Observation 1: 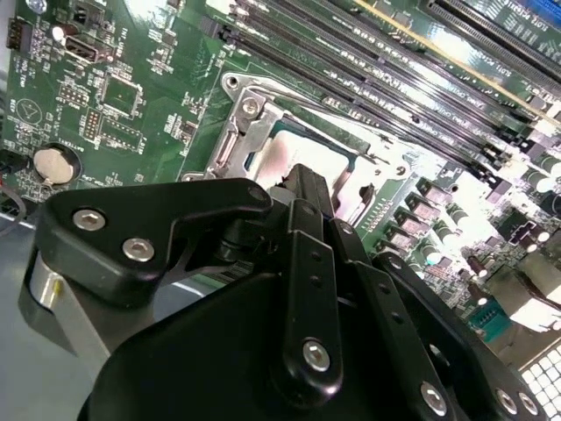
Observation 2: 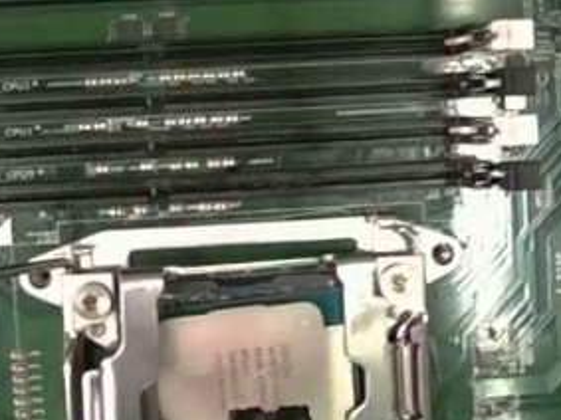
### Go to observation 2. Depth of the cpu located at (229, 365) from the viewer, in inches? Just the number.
7.1

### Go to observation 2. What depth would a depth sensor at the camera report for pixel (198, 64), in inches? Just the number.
7.1

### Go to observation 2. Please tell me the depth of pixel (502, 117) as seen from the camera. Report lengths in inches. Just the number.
6.8

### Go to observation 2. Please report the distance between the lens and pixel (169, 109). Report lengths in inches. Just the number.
7.1

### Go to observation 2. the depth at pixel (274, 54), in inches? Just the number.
7.1

